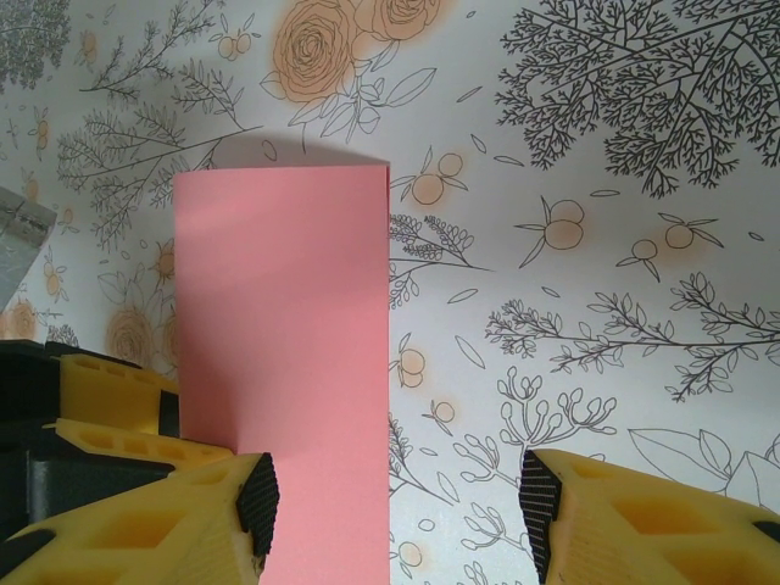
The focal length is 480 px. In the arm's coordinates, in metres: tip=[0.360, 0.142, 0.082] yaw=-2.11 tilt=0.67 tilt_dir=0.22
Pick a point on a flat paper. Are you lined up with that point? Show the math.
Flat paper: at (280, 366)
Where the gripper would land if it went straight down: (499, 405)
Error right in the image ≈ -0.076 m
Error up in the image ≈ 0.012 m
Image right, in the arm's axes = (cos(yaw), sin(yaw)) = (cos(-2.11), sin(-2.11)) = (-0.513, -0.858)
Image up, in the arm's axes = (-sin(yaw), cos(yaw)) = (0.858, -0.513)
Move = error right × image right + error up × image up = -0.076 × (-0.513, -0.858) + 0.012 × (0.858, -0.513) = (0.049, 0.059) m
Target = tip + move = (0.360, 0.142) + (0.049, 0.059) = (0.409, 0.201) m
Distance to move = √(0.049² + 0.059²) = 0.077 m
Lined up (within 0.02 m)? 0.077 ≥ 0.02, so no
